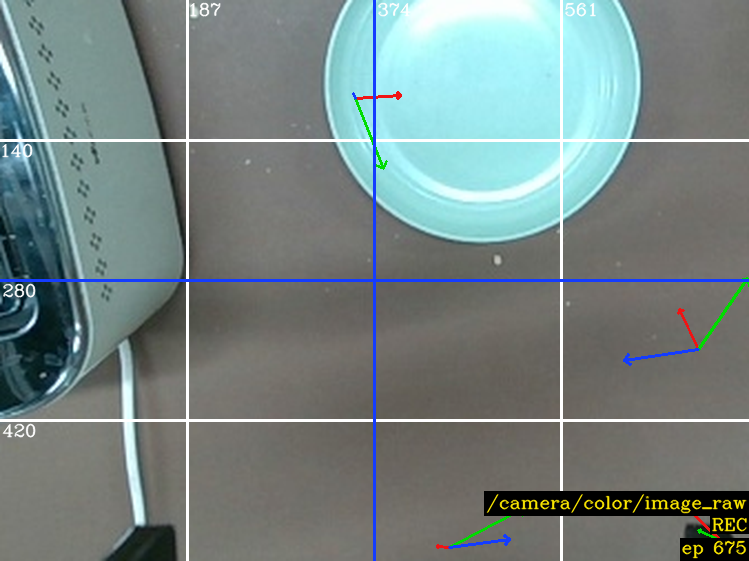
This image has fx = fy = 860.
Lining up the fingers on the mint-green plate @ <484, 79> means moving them 0.007 metres to the right and 0.117 metres up.
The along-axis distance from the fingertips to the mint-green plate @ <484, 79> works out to 0.407 metres.
